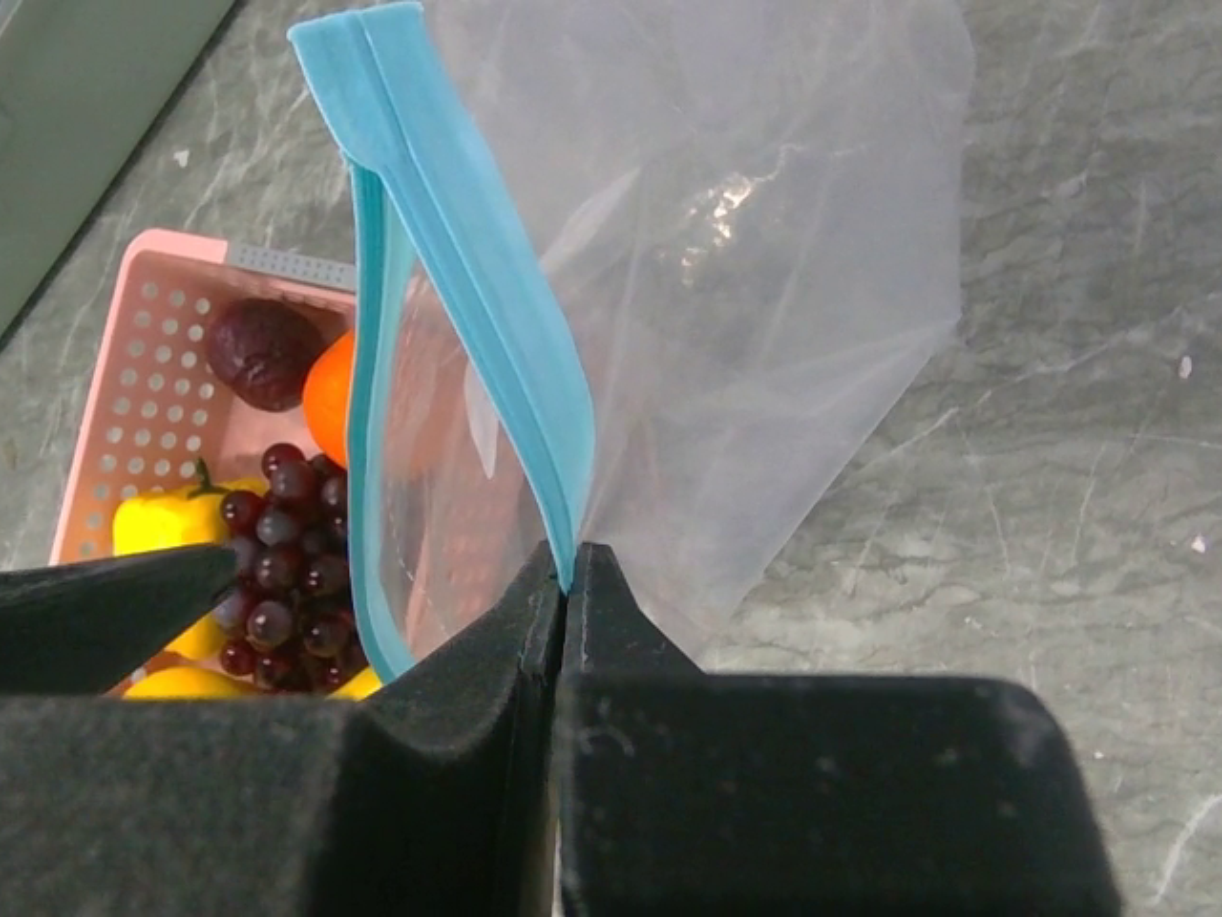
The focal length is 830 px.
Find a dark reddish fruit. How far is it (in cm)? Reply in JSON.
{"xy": [264, 342], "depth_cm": 40.9}
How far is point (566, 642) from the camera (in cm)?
9.8
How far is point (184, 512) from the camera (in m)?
0.396
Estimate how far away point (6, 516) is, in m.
0.540
